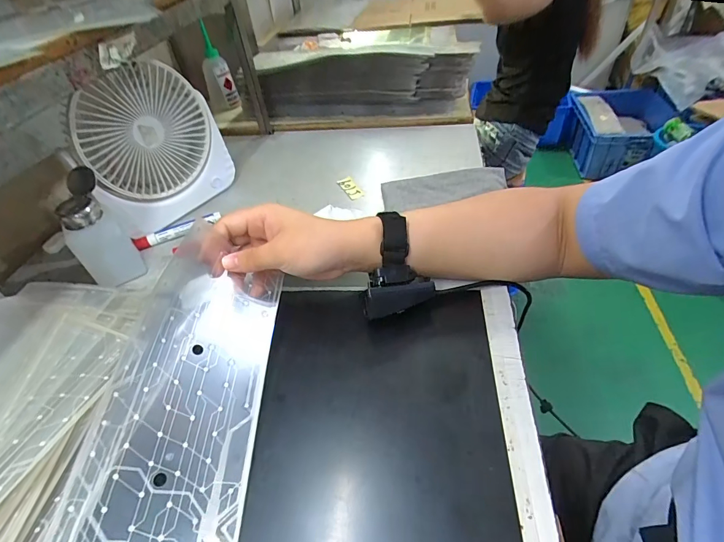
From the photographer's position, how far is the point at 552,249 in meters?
0.384

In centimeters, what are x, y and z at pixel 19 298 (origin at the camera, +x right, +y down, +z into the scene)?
(-34.2, 2.8, 37.9)

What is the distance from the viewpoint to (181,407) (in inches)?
11.38

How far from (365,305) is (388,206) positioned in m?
0.215

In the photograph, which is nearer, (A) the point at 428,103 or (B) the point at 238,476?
(B) the point at 238,476

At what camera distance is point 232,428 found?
300 mm

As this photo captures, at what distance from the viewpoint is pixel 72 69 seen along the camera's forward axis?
1.014 feet

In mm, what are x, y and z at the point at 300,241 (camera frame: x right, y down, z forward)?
(-55, -26, 337)

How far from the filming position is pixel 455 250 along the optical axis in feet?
1.225

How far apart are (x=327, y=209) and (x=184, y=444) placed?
342mm

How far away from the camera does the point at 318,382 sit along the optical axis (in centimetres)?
34.0

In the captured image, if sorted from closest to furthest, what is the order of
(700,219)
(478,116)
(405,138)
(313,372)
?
(700,219), (313,372), (405,138), (478,116)

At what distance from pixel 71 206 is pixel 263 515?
37.3 centimetres

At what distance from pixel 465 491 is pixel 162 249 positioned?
45.9 cm

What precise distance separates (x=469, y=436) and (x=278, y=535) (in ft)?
0.503

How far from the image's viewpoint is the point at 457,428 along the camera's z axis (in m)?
0.298

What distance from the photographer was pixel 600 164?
8.002ft

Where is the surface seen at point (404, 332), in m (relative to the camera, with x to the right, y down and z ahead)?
(0.040, 0.058, 0.359)

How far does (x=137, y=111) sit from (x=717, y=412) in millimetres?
633

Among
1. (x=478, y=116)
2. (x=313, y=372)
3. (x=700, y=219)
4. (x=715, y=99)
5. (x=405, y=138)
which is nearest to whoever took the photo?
(x=700, y=219)

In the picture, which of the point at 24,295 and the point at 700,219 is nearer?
the point at 700,219

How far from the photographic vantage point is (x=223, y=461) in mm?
285

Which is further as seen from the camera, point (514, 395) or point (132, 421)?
point (514, 395)
